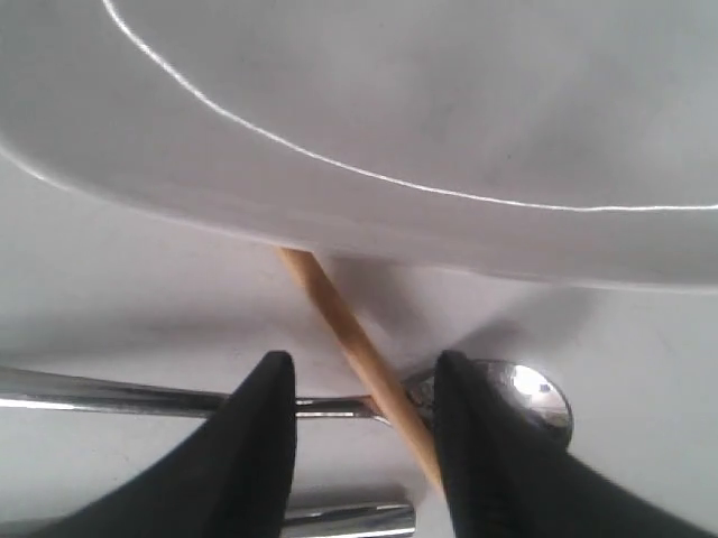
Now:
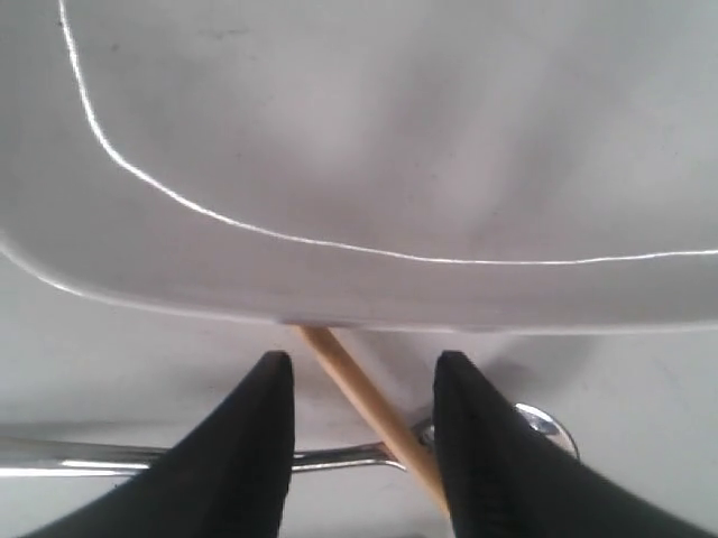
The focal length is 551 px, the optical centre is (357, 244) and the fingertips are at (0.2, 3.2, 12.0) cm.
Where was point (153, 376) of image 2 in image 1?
[138, 303]
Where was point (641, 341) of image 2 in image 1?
[641, 300]
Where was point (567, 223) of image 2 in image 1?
[581, 173]
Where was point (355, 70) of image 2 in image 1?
out of view
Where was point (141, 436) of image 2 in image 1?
[122, 367]
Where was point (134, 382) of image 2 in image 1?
[118, 310]
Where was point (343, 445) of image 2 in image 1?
[329, 393]
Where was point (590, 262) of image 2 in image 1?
[597, 211]
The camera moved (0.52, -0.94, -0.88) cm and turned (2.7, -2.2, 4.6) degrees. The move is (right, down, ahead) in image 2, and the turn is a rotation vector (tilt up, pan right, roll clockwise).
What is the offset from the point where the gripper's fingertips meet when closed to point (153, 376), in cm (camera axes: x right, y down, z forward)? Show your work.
Match in image 1: (138, 303)
Lens distortion: small
Corrected for the turn = (138, 303) rotated by (-2.7, 2.2, -4.6) degrees = (167, 345)
Shift in y = 345 - 376 = -31 px
Pixels from centre = 345 - 244 = 101 px
Depth = (focal length * move down - pixels from centre * move ahead) / shift = (551 * (-0.94) - 101 * (-0.88)) / (-31) = (-517.94 - (-88.88)) / (-31) = -429.06 / (-31) = 13.8 cm
Right of the camera = (x - centre x) * depth / focal length = (153 - 357) * 13.8 / 551 = -5.1 cm
Down from the camera = (y - centre y) * depth / focal length = (376 - 244) * 13.8 / 551 = 3.3 cm
Offset = (right, down, depth) - fingertips = (-5.1, 3.3, 13.8) - (0.2, 3.2, 12.0) = (-5.3, 0.1, 1.8) cm
Between the fingers? no
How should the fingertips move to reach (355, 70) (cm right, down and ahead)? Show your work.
Match in image 1: out of view, so can't triangulate
Depth by eye: about 14.9 cm
Right of the camera = (x - centre x) * depth / focal length = (355 - 357) * 14.9 / 551 = -0.1 cm
Down from the camera = (y - centre y) * depth / focal length = (70 - 244) * 14.9 / 551 = -4.7 cm
Offset = (right, down, depth) - fingertips = (-0.1, -4.7, 14.9) - (0.2, 3.2, 12.0) = (-0.3, -7.9, 2.9) cm
Between the fingers? no
